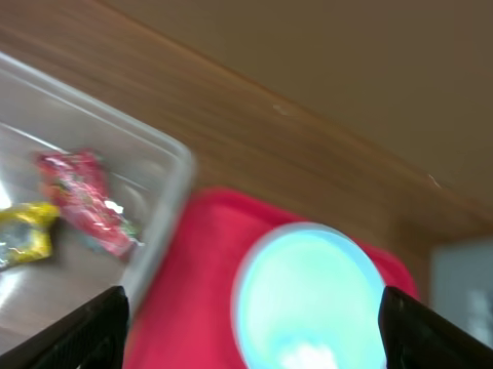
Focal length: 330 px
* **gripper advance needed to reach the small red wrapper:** 19.5 centimeters
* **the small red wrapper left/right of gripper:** Left
